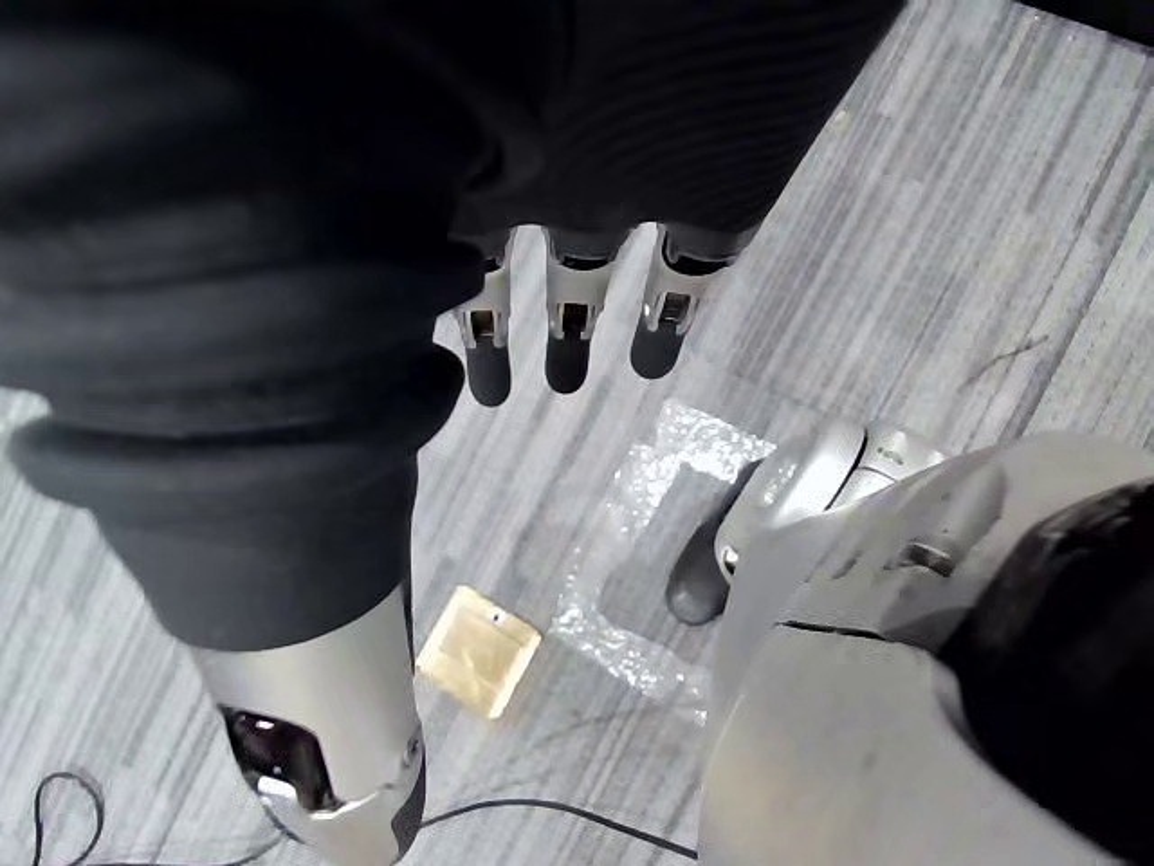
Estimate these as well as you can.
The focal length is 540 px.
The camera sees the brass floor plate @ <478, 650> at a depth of 57.6 centimeters.
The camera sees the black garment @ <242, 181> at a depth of 3.7 centimeters.
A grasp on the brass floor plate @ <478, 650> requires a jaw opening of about 10.5 centimeters.
